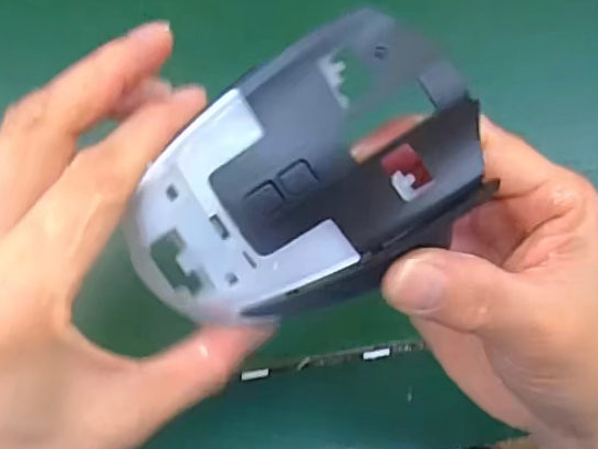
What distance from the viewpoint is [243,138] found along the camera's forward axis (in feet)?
0.503

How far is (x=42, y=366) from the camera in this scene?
6.03 inches

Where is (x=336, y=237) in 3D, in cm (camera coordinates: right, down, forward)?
(1.0, 0.3, 15.6)

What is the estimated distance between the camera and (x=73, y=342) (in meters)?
0.157

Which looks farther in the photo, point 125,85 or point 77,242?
point 125,85

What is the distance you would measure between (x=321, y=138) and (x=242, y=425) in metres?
0.181

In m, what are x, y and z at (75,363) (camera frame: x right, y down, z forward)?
(-0.059, 0.036, 0.160)

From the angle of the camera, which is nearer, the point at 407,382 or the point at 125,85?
the point at 125,85

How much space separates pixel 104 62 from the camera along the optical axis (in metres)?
0.172

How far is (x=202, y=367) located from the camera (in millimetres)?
185

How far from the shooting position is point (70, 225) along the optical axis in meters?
0.152

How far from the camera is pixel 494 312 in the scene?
0.165 m

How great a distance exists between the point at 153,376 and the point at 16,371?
39 millimetres

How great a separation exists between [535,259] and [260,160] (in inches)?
3.64

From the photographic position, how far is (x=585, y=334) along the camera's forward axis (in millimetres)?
176

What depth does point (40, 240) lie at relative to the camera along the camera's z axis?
0.492 ft

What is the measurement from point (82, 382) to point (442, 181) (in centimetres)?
10.9

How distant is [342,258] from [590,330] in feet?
0.255

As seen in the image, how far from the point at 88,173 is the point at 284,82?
0.055 m

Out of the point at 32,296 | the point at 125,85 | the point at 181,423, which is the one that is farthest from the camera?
the point at 181,423

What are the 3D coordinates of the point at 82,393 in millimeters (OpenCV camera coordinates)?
(-59, 46, 165)

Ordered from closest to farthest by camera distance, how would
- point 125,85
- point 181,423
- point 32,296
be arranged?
point 32,296 < point 125,85 < point 181,423

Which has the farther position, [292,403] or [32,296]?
[292,403]
